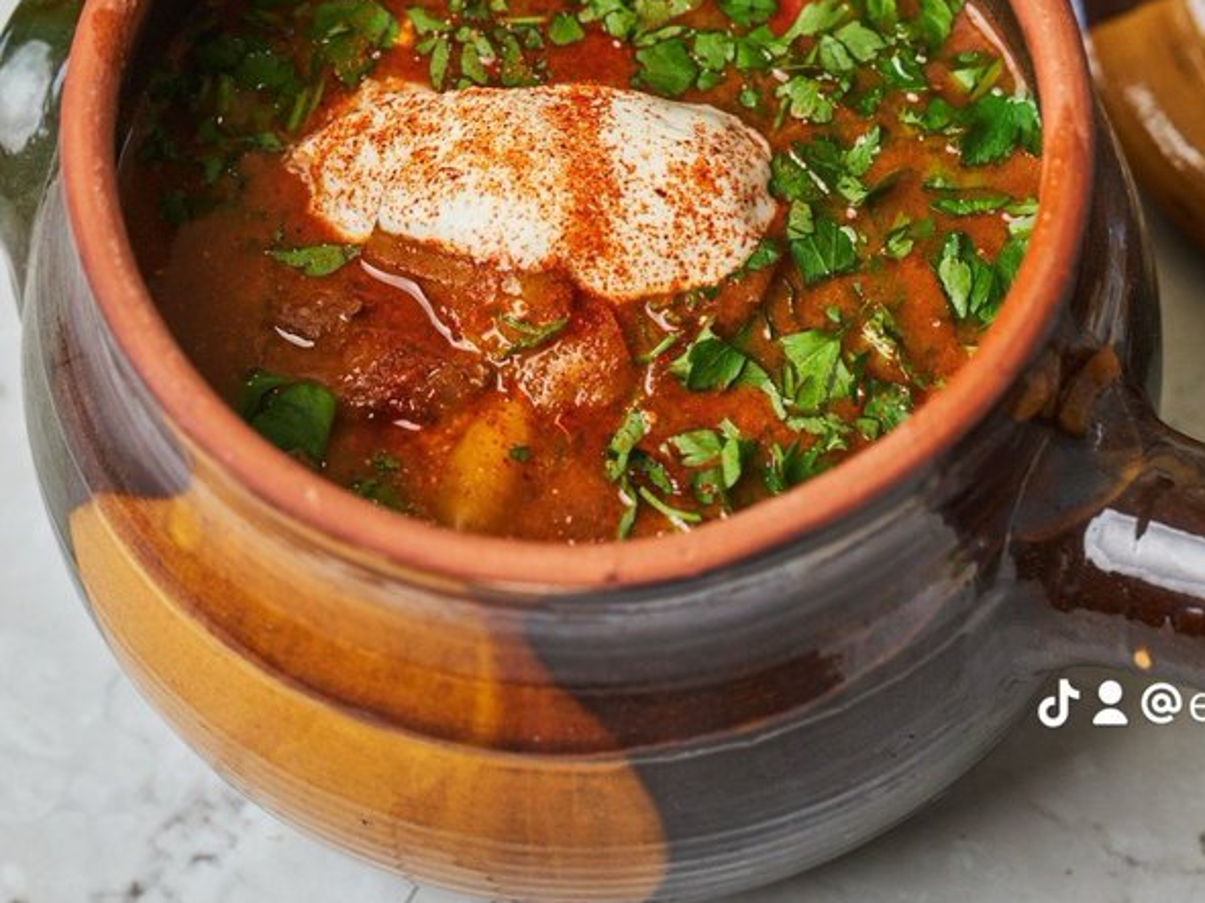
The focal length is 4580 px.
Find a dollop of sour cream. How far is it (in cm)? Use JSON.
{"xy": [545, 182], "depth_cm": 53.4}
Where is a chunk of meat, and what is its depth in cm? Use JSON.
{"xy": [478, 292], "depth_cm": 53.1}
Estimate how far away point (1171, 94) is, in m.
0.62
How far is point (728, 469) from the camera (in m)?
0.52
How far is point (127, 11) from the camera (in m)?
0.53
